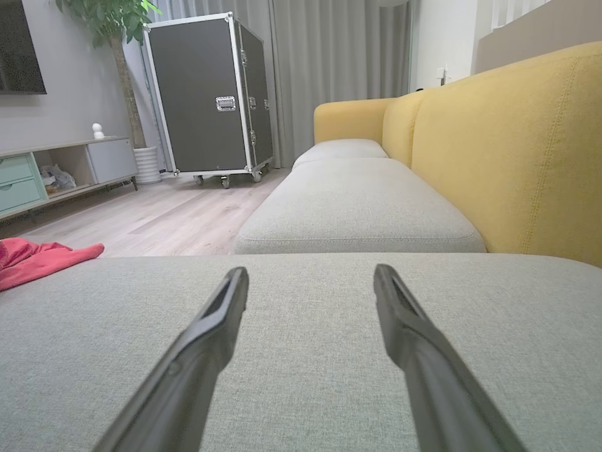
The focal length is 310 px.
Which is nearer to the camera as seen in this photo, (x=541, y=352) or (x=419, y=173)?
(x=541, y=352)

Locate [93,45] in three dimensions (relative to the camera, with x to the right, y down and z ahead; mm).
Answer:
(-1938, -1681, 2974)

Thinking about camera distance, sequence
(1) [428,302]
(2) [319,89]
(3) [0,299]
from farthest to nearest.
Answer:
(2) [319,89]
(3) [0,299]
(1) [428,302]

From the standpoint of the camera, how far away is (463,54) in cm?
174.9

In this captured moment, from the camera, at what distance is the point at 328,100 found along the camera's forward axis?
354.8 cm

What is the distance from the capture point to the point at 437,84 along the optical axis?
2263 millimetres

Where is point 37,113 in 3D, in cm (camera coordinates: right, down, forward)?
(-203.4, -86.9, 242.0)

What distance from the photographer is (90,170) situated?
2515 mm

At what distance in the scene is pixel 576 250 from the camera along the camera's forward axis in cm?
54.6

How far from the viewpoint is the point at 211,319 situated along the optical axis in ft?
0.27

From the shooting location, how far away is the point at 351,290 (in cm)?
36.2

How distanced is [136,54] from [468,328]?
4.20 m

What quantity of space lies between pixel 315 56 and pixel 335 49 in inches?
8.49

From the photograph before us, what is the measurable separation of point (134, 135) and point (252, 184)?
139.3 centimetres

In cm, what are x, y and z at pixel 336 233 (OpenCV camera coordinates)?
(7.8, 1.8, 67.7)

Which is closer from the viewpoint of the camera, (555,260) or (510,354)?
(510,354)

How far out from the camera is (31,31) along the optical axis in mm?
2386

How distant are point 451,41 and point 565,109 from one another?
1794 mm

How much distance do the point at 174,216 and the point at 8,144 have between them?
52.62 inches

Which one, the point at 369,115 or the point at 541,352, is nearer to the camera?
the point at 541,352

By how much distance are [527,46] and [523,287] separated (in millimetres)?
1213

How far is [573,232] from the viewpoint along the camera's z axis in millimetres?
539

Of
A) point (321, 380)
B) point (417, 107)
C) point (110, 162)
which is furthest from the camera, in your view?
point (110, 162)
